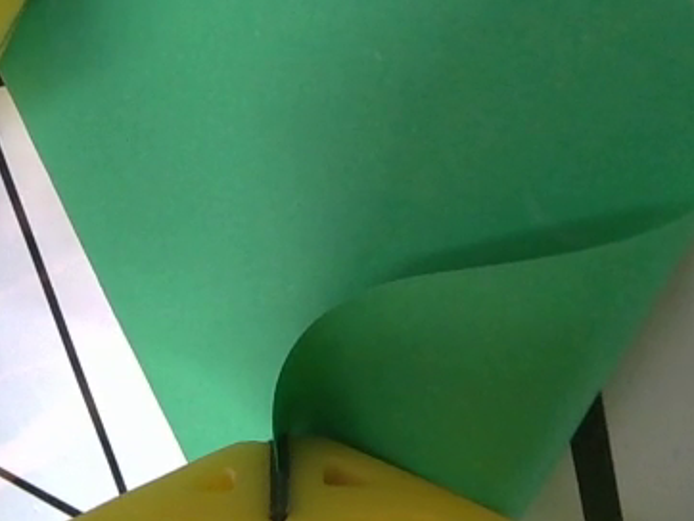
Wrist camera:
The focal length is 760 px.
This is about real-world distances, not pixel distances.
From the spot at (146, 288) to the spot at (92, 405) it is 4 centimetres.
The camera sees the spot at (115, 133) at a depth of 10 centimetres.
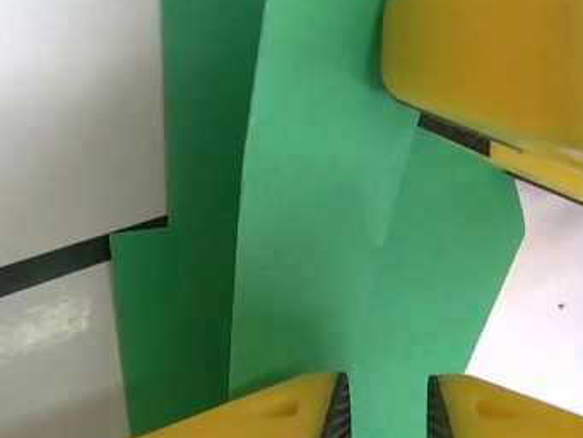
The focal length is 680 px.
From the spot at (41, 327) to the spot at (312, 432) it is 5 centimetres.
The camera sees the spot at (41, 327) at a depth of 10 centimetres.
